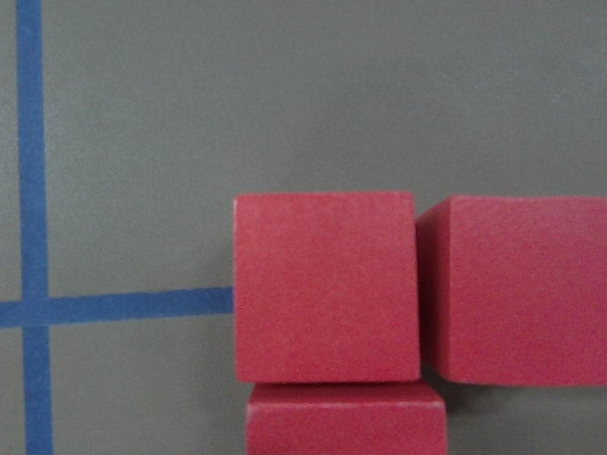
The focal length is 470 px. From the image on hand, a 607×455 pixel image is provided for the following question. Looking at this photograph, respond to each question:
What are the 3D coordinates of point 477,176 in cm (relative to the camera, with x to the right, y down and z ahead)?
(6.6, -1.9, 18.0)

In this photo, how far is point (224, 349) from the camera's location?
17.6 centimetres

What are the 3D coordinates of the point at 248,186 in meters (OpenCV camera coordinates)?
(-0.021, -0.016, 0.181)

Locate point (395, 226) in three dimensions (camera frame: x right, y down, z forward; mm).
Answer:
(25, 0, 127)

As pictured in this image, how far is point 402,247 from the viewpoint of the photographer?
12.6cm

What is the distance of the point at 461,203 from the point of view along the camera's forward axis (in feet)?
0.414

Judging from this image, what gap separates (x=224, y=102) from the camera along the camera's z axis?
18.4 cm

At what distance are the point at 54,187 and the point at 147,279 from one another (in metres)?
0.051

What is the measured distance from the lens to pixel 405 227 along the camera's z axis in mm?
127

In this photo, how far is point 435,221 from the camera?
13.7 cm

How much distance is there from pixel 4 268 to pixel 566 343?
190mm

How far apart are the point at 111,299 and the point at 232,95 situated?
0.295ft

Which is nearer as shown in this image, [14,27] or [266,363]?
[266,363]

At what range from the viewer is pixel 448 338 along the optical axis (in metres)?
0.123

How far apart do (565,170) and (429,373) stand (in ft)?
0.304

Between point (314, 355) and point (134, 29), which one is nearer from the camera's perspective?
point (314, 355)

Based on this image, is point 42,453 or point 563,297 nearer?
point 563,297

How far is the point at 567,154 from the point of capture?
0.180m

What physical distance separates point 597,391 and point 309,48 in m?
0.168

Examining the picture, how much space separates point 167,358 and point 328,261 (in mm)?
85

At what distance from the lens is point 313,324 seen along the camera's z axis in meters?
0.125
